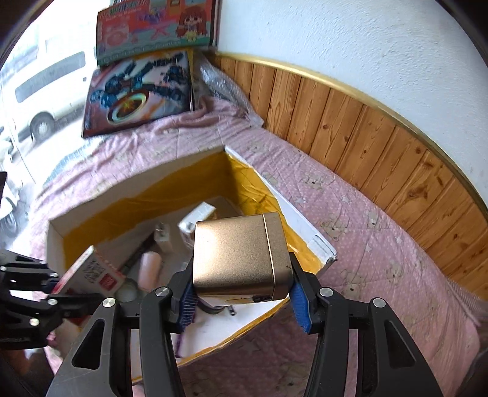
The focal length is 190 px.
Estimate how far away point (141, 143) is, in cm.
46.5
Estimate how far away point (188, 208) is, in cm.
32.7
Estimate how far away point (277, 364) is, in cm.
18.7
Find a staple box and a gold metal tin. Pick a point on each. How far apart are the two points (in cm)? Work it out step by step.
Staple box: pixel (91, 272), depth ≈ 9.9 cm
Gold metal tin: pixel (237, 256), depth ≈ 9.5 cm
Gap in the image plane ≈ 11.2 cm
Depth gap = 9.9 - 9.5 = 0.4 cm
Total distance = sqrt(gap in the image plane^2 + depth gap^2) = sqrt(11.2^2 + 0.4^2) = 11.2 cm
